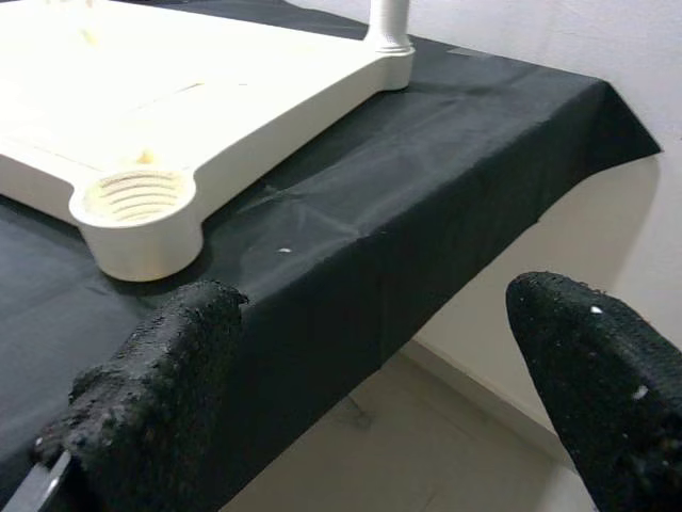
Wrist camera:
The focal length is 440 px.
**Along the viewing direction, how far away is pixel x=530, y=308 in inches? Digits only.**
3.6

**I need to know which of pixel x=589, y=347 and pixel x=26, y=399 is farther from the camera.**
pixel x=26, y=399

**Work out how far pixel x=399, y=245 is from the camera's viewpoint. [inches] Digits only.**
11.6

